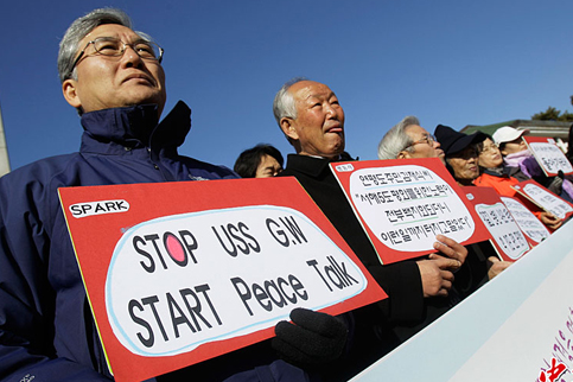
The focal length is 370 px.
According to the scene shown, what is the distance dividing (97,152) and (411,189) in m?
1.57

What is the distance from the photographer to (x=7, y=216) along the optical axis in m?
1.09

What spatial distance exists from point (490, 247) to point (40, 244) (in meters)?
2.98

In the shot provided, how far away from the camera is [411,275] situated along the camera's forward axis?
1.81 meters

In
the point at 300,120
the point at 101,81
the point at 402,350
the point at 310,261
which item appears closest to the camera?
the point at 402,350

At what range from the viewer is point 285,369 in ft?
3.64

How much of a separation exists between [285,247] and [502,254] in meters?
2.02

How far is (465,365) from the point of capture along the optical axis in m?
0.83

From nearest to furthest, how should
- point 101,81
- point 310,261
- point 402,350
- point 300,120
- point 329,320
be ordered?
point 402,350, point 329,320, point 310,261, point 101,81, point 300,120

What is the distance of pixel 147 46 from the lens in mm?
1778

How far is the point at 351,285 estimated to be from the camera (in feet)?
4.12

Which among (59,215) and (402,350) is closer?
(402,350)

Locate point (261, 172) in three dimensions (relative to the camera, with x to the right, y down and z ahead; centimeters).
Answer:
(-27, -20, 413)

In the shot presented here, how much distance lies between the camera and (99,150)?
1.47 meters

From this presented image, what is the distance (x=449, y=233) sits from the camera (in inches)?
79.7

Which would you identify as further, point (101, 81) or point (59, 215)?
point (101, 81)

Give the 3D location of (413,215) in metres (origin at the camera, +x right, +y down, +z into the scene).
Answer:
(0.67, 0.13, 1.94)

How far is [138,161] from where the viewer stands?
57.0 inches

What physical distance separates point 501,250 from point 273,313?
2157 millimetres

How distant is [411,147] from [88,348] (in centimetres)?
294

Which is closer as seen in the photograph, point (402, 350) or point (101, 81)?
point (402, 350)

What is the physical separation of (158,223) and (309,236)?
52 cm

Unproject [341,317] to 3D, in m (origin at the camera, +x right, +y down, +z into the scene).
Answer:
(0.20, 0.46, 1.34)
